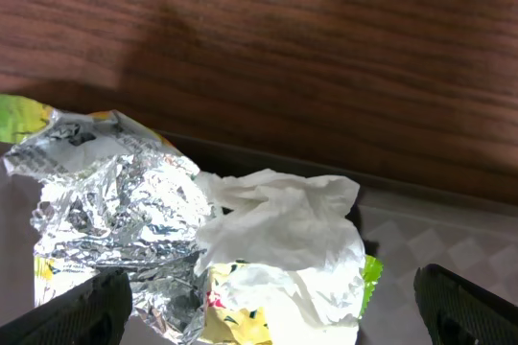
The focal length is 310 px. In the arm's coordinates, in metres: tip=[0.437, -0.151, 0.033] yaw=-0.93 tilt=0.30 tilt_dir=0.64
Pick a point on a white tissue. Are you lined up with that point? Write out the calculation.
White tissue: at (286, 230)
Where the gripper would land: (268, 270)
Gap right in the picture ≈ 0.006 m
Gap up in the picture ≈ 0.016 m
Picture right, in the arm's axes = (cos(yaw), sin(yaw)) = (cos(-0.93), sin(-0.93)) = (0.598, -0.802)
Picture up, in the arm's axes = (-sin(yaw), cos(yaw)) = (0.802, 0.598)
Move = gap right × picture right + gap up × picture up = 0.006 × (0.598, -0.802) + 0.016 × (0.802, 0.598) = (0.016, 0.005) m
Goal = tip + move = (0.437, -0.151) + (0.016, 0.005) = (0.453, -0.146) m
Length of the move = √(0.016² + 0.005²) = 0.017 m
Lined up (within 0.02 m)? 0.017 < 0.02, so yes
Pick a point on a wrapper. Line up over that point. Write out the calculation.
Wrapper: at (125, 209)
Where the gripper would land: (268, 270)
Gap right in the picture ≈ -0.046 m
Gap up in the picture ≈ 0.020 m
Picture right, in the arm's axes = (cos(yaw), sin(yaw)) = (cos(-0.93), sin(-0.93)) = (0.598, -0.802)
Picture up, in the arm's axes = (-sin(yaw), cos(yaw)) = (0.802, 0.598)
Move = gap right × picture right + gap up × picture up = -0.046 × (0.598, -0.802) + 0.020 × (0.802, 0.598) = (-0.011, 0.049) m
Goal = tip + move = (0.437, -0.151) + (-0.011, 0.049) = (0.426, -0.102) m
Length of the move = √((-0.011)² + 0.049²) = 0.050 m
Already lined up (within 0.02 m)? 0.050 ≥ 0.02, so no
